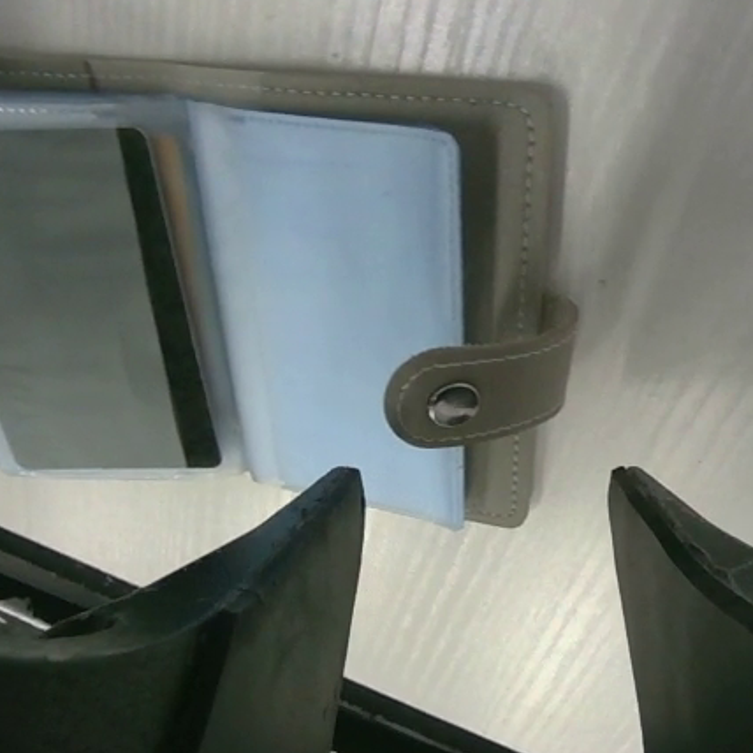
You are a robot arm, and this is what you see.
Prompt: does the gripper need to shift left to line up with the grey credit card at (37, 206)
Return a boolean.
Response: True

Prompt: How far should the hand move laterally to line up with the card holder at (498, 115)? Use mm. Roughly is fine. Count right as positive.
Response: 3

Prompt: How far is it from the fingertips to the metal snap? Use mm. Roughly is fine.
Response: 22

